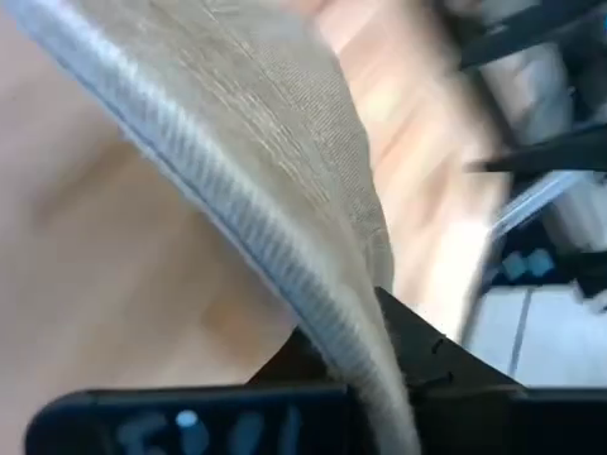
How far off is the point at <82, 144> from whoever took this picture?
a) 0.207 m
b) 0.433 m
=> a
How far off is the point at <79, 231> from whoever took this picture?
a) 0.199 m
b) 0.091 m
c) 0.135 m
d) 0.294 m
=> a
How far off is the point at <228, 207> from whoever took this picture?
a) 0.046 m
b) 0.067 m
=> b
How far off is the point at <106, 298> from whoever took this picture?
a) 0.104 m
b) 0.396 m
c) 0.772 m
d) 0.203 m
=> d
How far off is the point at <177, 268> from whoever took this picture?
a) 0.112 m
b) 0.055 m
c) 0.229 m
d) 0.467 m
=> c
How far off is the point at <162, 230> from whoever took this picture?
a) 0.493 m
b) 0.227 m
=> b
